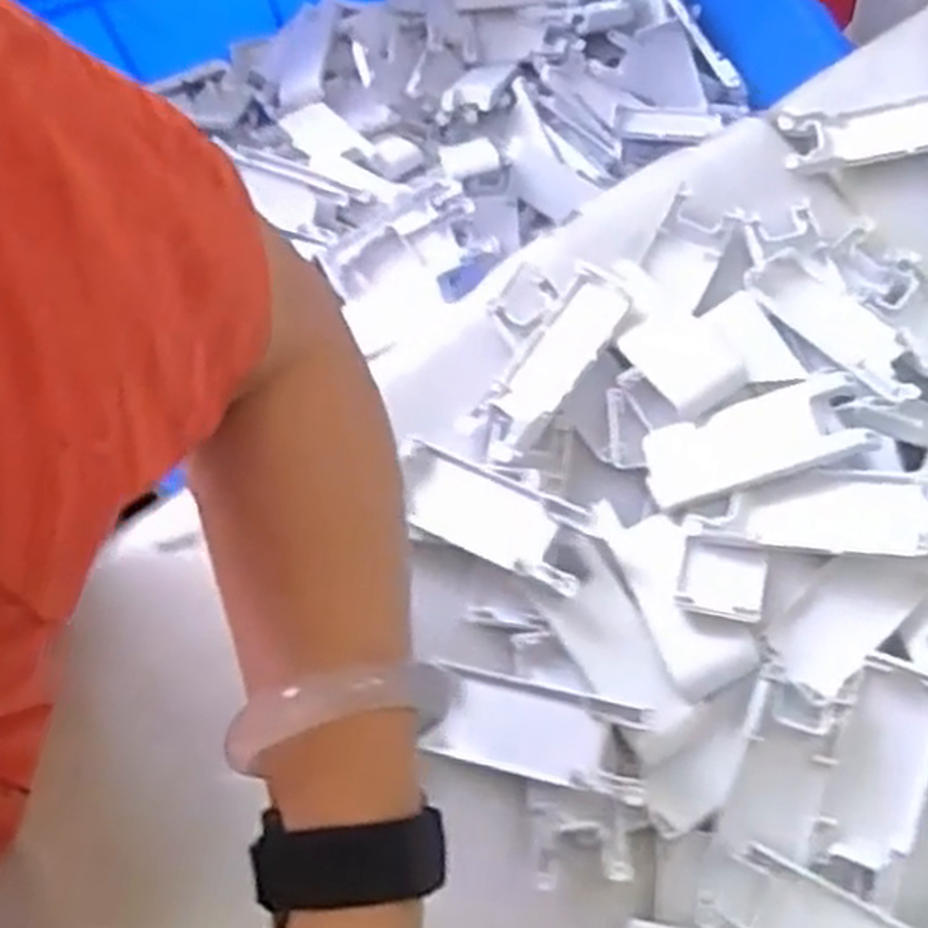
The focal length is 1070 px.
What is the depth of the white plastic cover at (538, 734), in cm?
46.6
